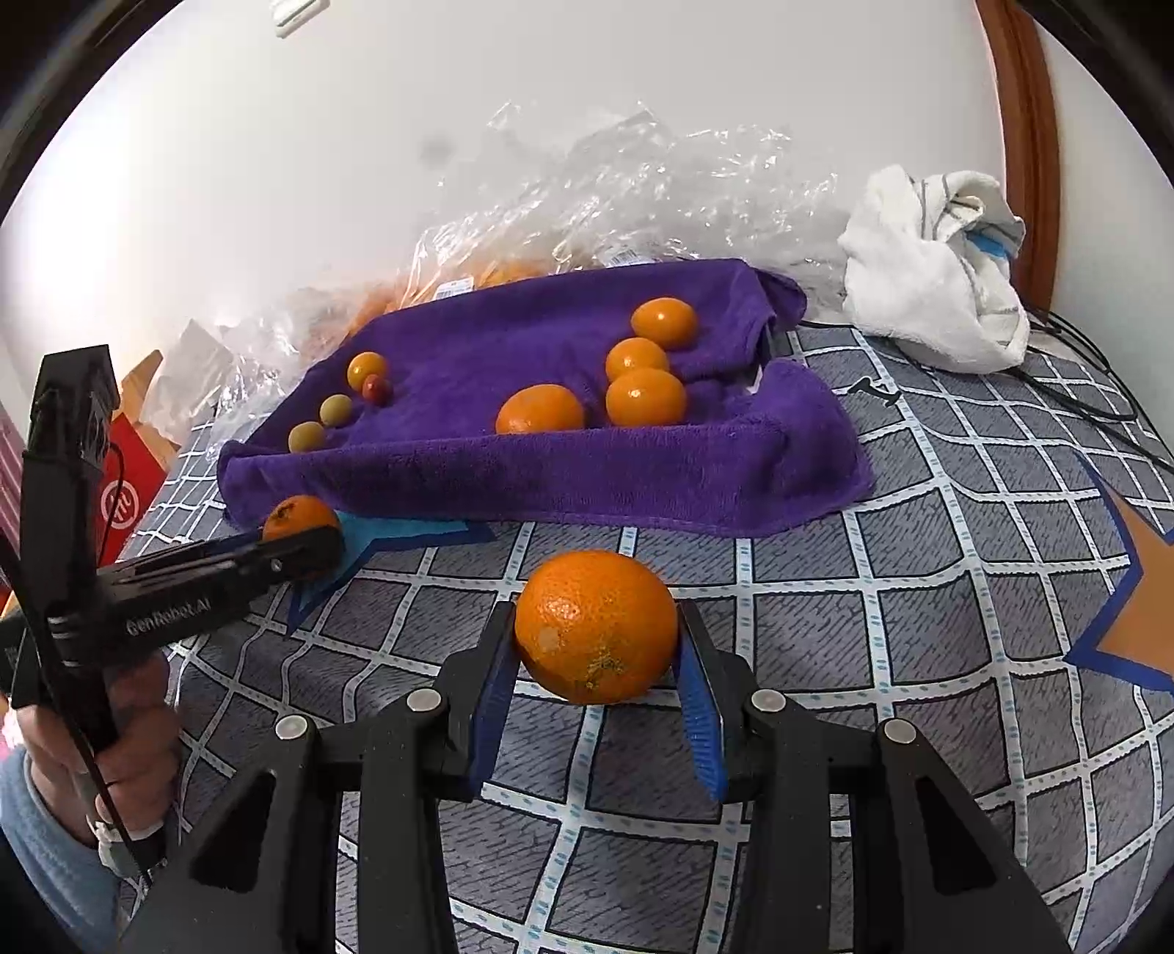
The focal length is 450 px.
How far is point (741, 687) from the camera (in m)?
0.082
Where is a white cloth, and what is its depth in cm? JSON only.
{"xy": [931, 249], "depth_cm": 17.1}
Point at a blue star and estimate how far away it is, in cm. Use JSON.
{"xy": [365, 534], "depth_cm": 20.3}
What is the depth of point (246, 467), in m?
0.218
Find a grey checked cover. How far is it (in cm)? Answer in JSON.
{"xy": [935, 604], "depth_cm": 11.3}
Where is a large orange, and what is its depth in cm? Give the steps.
Position in the image: (596, 617)
Edges: (515, 627), (677, 627)
Size in pixels = 677 - 515 = 162 px
True size ≈ 3.9 cm
Distance from the camera = focal length · true size / size in pixels = 450 · 3.9 / 162 = 10.8 cm
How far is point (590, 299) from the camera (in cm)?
31.1
